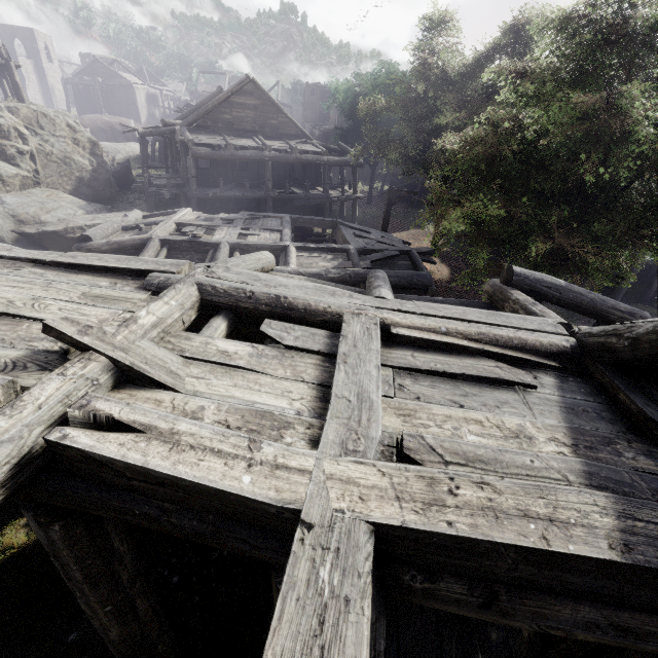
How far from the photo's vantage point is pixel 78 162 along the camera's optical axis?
21156 millimetres

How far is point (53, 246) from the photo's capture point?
15281mm

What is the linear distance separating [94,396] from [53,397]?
0.76 ft

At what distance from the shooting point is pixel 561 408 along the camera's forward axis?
2836 millimetres

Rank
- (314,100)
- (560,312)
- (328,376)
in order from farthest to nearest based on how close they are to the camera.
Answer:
(314,100), (560,312), (328,376)

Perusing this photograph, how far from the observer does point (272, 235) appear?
41.5 ft

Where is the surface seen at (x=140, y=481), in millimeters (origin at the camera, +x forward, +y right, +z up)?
(1951, -1119, -905)

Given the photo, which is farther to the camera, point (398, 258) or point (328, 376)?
point (398, 258)

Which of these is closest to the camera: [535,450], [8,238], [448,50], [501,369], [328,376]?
[535,450]

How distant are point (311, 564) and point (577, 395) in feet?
9.39

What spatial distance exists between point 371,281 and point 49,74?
87022mm

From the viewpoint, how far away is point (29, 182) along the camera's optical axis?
1825 cm

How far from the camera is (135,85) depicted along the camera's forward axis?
52.3m

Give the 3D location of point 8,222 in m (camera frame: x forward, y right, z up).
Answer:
(14.71, -14.32, 4.76)

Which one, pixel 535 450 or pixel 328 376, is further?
pixel 328 376

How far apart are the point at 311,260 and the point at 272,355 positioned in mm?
8399

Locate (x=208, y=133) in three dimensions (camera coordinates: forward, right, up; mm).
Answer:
(20250, -7436, 12055)

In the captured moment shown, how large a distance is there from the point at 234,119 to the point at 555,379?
23825 mm

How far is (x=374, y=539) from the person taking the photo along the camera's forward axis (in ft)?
5.83

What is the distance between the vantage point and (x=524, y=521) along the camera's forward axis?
174 centimetres

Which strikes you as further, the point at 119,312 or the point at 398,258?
the point at 398,258

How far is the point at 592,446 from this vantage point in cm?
244

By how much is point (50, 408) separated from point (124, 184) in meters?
32.7
